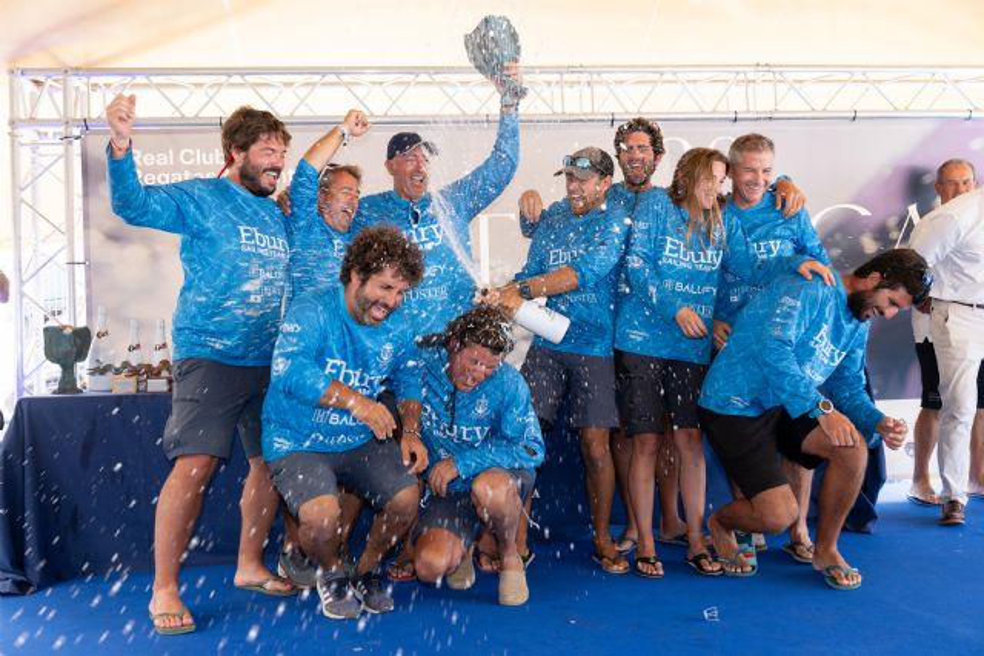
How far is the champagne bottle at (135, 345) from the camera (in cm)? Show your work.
Opposite edges: (131, 319), (136, 366)
Real size: about 23.3 cm
Size in the image = sqrt((136 - 131)^2 + (366 - 319)^2) = 47 px
Focal length: about 860 px
Distance = focal length * real size / size in the image = 860 * 23.3 / 47 = 426.3 cm
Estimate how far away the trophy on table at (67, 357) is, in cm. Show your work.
Opposite edges: (67, 325), (67, 394)
Real size: about 31.7 cm
Size in the image = 394 - 325 = 69 px
Distance = focal length * real size / size in the image = 860 * 31.7 / 69 = 395.1 cm
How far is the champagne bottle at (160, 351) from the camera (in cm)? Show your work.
Opposite edges: (163, 319), (160, 376)
Real size: about 28.4 cm
Size in the image = sqrt((163 - 160)^2 + (376 - 319)^2) = 57 px
Distance = focal length * real size / size in the image = 860 * 28.4 / 57 = 428.5 cm
